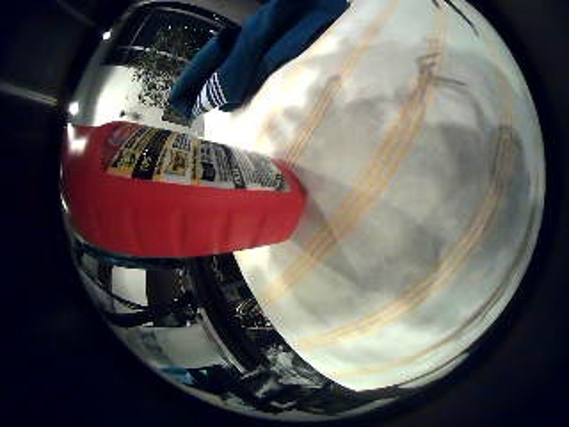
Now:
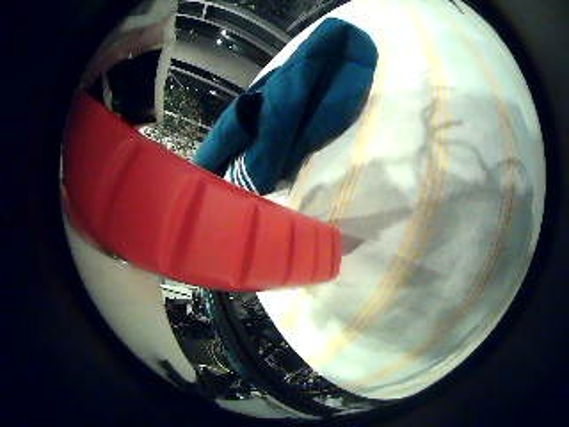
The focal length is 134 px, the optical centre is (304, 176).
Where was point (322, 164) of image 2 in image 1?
[276, 81]
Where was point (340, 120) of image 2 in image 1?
[294, 49]
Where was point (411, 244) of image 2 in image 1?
[310, 128]
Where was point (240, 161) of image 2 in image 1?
[215, 74]
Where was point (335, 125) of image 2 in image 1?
[290, 52]
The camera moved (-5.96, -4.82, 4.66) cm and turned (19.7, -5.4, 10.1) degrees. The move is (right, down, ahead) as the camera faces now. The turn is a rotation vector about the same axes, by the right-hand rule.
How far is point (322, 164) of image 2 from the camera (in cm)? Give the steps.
Match in image 1: (276, 81)
Lens distortion: too large to triangulate
Depth by eye ≈ 14.9 cm
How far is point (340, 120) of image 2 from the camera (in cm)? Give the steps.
Match in image 1: (294, 49)
Lens distortion: too large to triangulate
Depth by eye ≈ 13.2 cm
